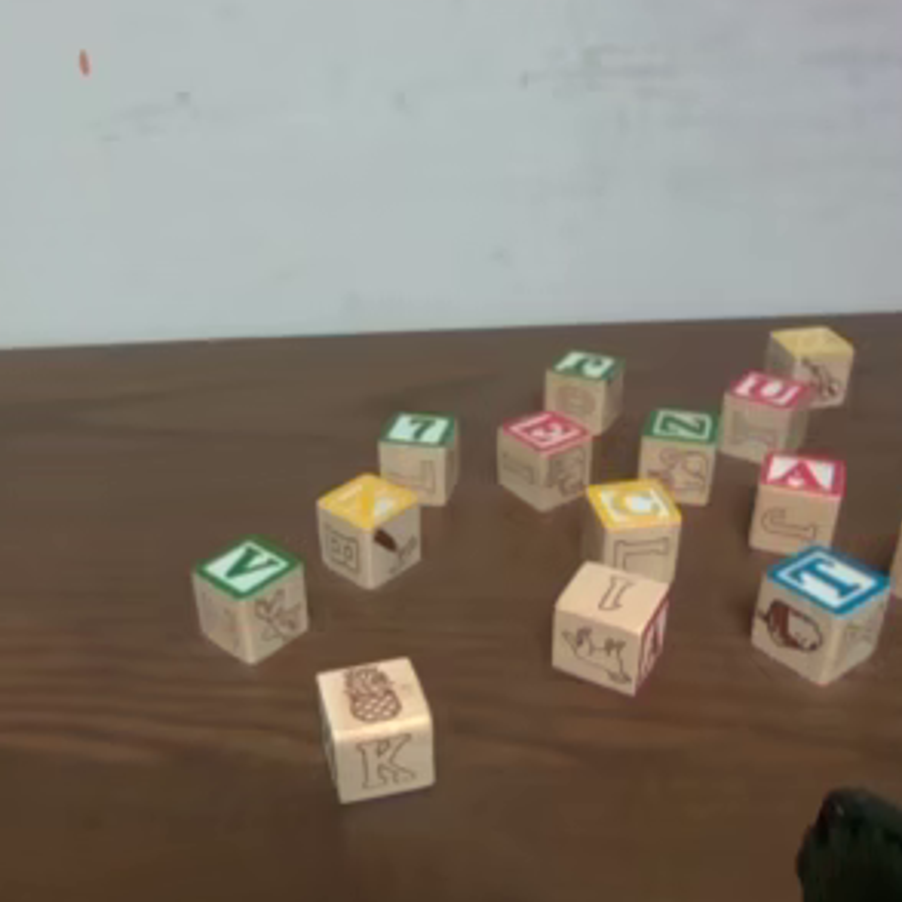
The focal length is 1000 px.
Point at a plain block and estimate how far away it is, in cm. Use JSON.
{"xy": [372, 725], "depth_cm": 29.2}
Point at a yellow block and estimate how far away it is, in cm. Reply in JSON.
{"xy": [369, 523], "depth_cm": 38.2}
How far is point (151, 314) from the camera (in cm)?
63.0
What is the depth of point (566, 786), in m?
0.304
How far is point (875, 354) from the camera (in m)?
0.533
